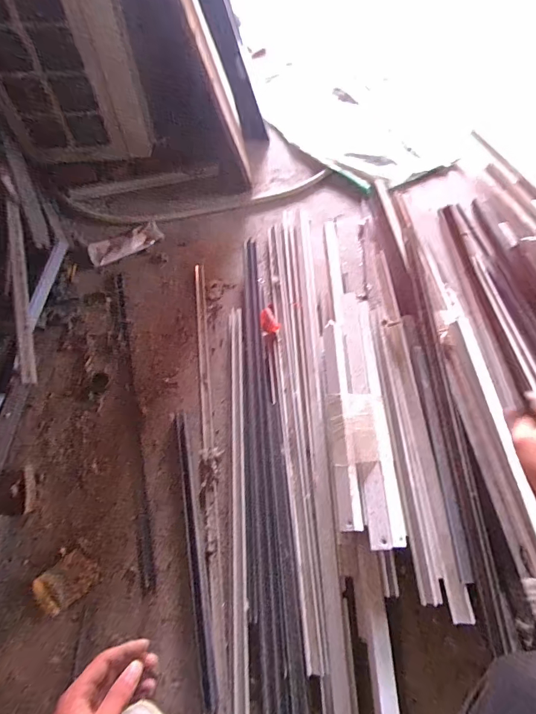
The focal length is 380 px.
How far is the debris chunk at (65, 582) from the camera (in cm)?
62.4
